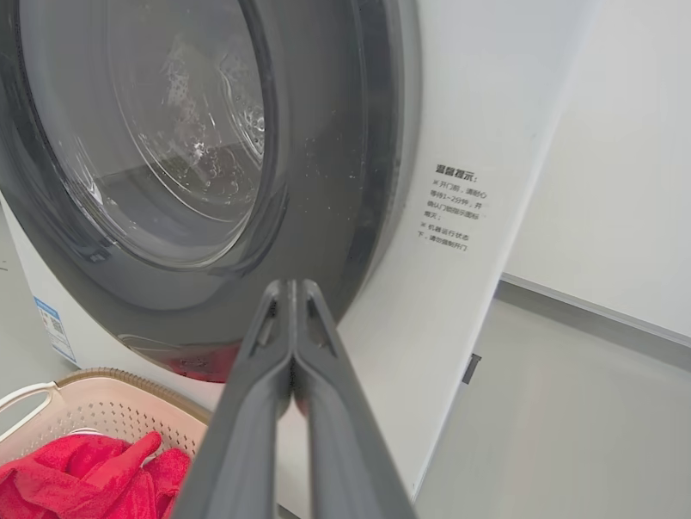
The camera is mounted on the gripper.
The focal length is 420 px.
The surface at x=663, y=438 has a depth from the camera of six hundred seventy-five millimetres.
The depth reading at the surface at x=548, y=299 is nine hundred seventy-six millimetres.
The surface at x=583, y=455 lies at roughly six hundred thirty-five millimetres from the camera.
